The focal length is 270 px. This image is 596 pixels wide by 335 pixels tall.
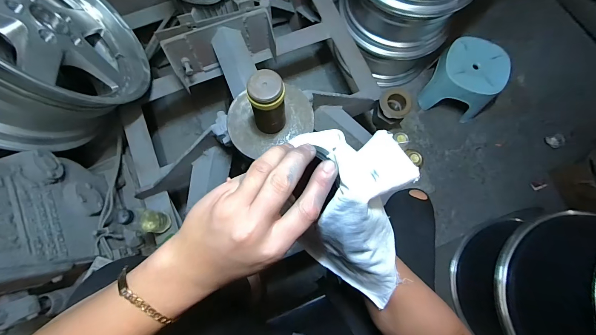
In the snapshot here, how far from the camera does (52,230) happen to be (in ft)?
1.940

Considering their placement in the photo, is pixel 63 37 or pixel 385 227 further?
pixel 63 37

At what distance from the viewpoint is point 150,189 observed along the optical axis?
69.7 centimetres

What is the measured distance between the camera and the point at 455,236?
1.001m

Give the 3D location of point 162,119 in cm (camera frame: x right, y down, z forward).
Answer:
(-54.0, -19.1, 109.7)

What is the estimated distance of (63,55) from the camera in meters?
0.626

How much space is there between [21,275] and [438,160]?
1.222 metres

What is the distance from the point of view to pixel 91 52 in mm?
690

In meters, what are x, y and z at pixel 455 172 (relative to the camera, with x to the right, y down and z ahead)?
(0.608, 0.021, 1.058)

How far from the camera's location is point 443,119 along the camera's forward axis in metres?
1.112

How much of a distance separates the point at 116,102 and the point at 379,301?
2.307ft

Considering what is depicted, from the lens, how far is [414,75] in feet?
3.772

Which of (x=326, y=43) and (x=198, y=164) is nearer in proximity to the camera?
(x=198, y=164)

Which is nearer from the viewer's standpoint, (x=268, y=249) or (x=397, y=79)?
(x=268, y=249)

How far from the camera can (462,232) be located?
3.284 ft

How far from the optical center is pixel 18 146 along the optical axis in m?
0.626

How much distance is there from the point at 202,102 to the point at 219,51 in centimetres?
41.0

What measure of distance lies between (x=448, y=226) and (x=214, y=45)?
0.993 meters

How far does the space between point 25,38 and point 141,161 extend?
0.344 metres

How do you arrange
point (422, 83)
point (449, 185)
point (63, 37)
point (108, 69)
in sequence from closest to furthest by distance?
point (63, 37) → point (108, 69) → point (449, 185) → point (422, 83)

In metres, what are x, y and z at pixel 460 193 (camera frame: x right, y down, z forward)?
(0.616, 0.097, 1.039)

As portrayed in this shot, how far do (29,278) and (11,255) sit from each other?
0.059 m

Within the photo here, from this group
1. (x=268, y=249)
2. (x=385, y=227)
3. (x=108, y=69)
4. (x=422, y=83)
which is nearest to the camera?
(x=268, y=249)
